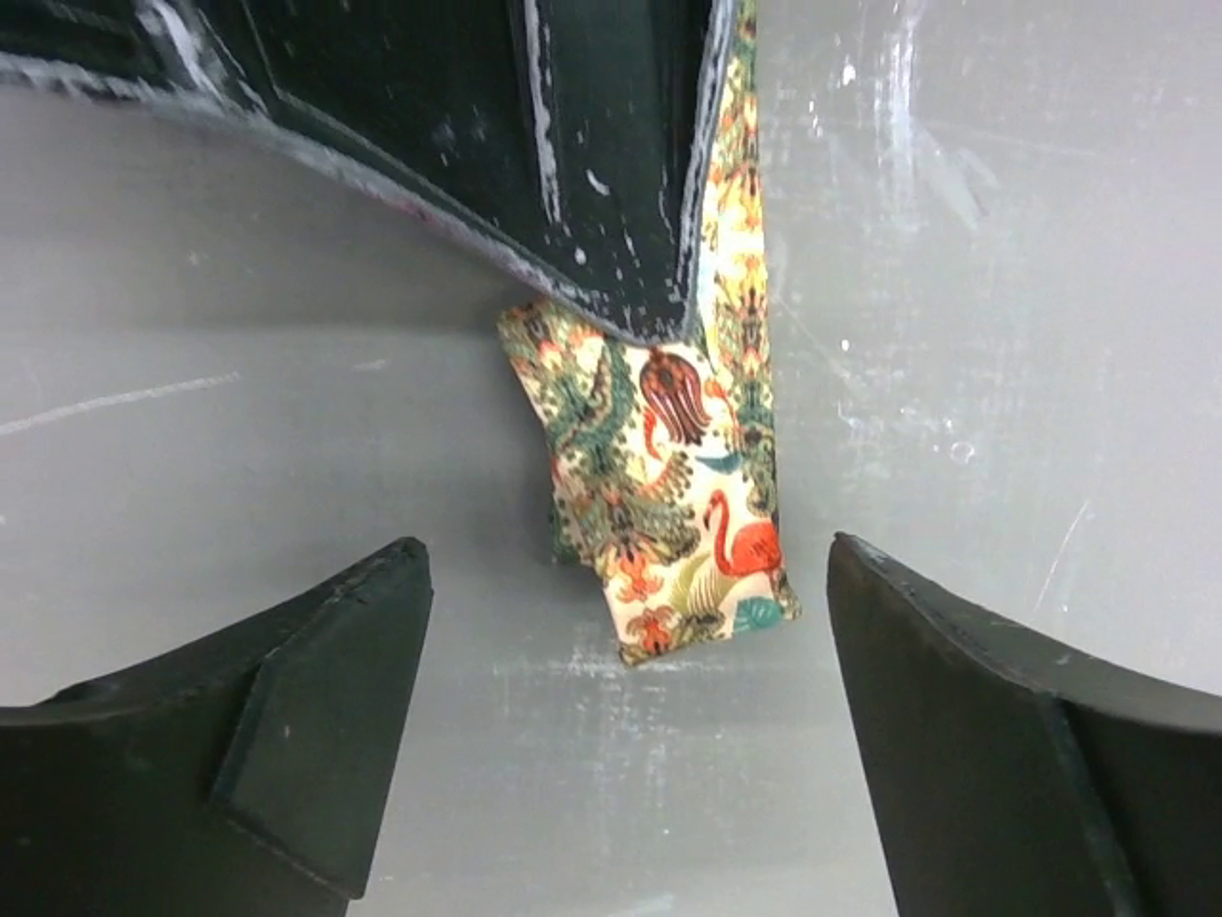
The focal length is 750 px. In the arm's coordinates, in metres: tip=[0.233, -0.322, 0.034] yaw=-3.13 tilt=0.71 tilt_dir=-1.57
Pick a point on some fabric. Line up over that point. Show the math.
Fabric: pixel (659, 430)
Where the gripper would land: (625, 555)
Gap right in the picture ≈ 0.006 m
Gap up in the picture ≈ 0.026 m
Picture right, in the arm's axes = (cos(yaw), sin(yaw)) = (cos(-3.13), sin(-3.13)) = (-1.000, -0.012)
Picture up, in the arm's axes = (-sin(yaw), cos(yaw)) = (0.012, -1.000)
Move = gap right × picture right + gap up × picture up = 0.006 × (-1.000, -0.012) + 0.026 × (0.012, -1.000) = (-0.006, -0.026) m
New position = tip + move = (0.233, -0.322) + (-0.006, -0.026) = (0.227, -0.348) m
Length of the move = √((-0.006)² + (-0.026)²) = 0.027 m
Lined up before moving (within 0.02 m)? 0.027 ≥ 0.02, so no
